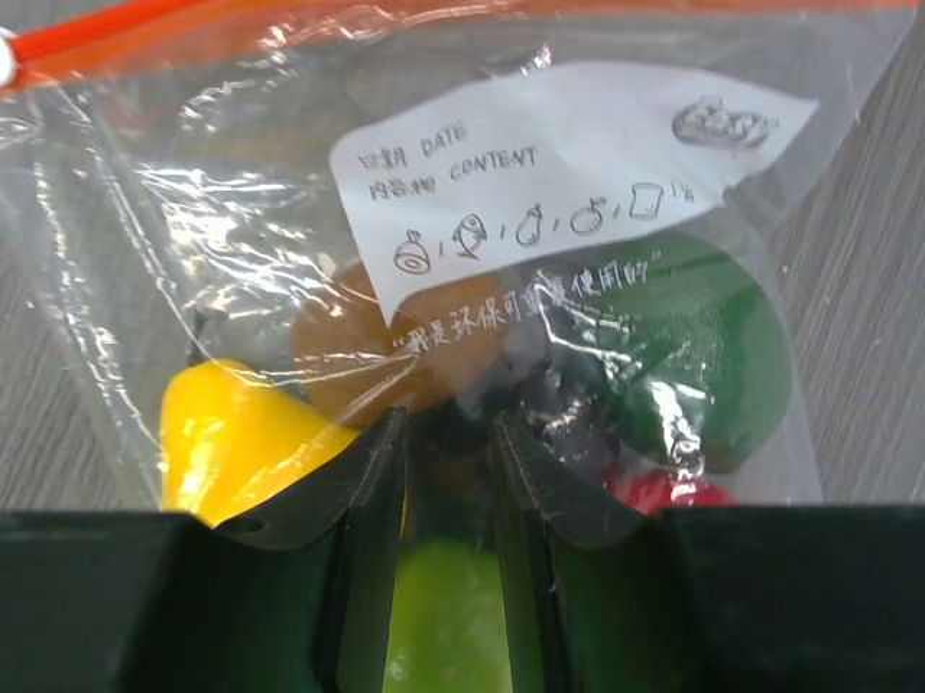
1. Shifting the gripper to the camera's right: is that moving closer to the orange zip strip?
No
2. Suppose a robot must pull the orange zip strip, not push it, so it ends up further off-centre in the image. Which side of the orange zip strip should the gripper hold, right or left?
Left
